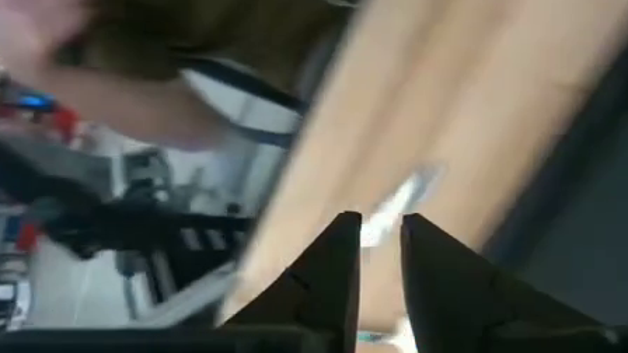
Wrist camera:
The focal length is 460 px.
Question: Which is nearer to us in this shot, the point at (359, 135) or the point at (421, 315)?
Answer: the point at (421, 315)

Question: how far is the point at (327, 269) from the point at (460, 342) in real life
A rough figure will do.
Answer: roughly 2 cm

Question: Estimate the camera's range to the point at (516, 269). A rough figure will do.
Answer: roughly 24 cm

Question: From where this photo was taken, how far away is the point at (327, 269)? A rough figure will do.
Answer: roughly 8 cm

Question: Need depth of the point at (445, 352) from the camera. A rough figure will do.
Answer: roughly 7 cm

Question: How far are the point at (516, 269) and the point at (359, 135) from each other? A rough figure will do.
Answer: roughly 16 cm

